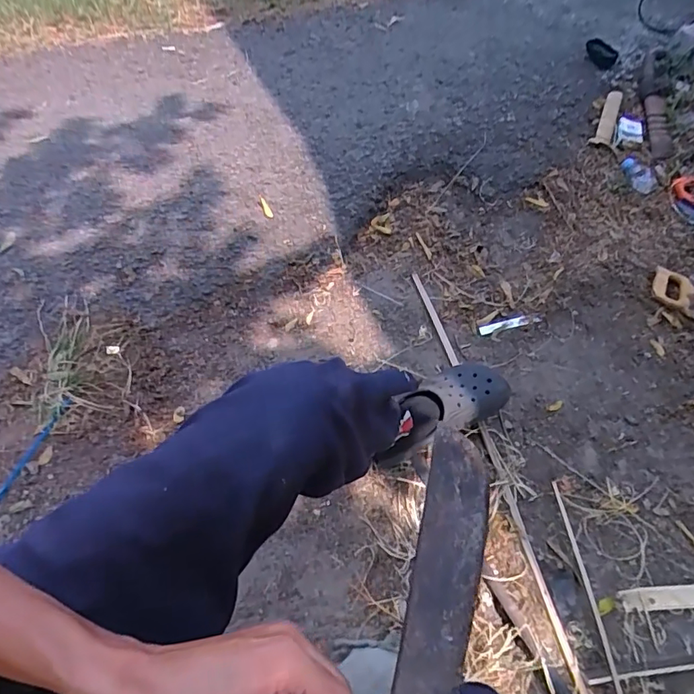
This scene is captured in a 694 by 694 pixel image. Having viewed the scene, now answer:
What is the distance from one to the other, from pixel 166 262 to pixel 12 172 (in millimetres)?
592

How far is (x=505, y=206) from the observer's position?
4.397 feet

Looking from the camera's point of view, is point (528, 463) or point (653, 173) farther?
point (653, 173)

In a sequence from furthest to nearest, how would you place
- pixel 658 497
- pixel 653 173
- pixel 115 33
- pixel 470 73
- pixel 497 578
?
pixel 115 33 → pixel 470 73 → pixel 653 173 → pixel 658 497 → pixel 497 578

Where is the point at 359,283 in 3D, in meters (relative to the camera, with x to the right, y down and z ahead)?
(0.030, -0.153, 1.210)

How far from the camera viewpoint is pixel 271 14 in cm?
206.1

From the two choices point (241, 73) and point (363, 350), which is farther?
point (241, 73)

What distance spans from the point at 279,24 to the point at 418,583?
7.373 feet

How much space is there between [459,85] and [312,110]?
18.78 inches

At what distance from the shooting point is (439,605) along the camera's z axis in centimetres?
30.9

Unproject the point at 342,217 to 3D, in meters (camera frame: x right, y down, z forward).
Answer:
(-0.011, -0.330, 1.264)

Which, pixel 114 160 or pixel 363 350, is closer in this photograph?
pixel 363 350

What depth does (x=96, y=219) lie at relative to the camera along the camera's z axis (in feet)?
3.989

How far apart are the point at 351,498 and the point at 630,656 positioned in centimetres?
48.9

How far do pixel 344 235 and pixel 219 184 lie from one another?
1.199 feet

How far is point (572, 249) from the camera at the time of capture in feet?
4.149

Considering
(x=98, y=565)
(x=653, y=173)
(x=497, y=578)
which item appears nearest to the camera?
(x=98, y=565)

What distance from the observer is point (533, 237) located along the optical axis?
1.291 meters

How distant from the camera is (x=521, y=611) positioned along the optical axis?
0.771 meters

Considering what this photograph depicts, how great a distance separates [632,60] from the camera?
1648mm

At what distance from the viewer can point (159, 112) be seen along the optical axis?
1587 millimetres

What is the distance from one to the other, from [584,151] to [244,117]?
988mm

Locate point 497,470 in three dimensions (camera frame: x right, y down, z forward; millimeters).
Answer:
(279, 230, 925)
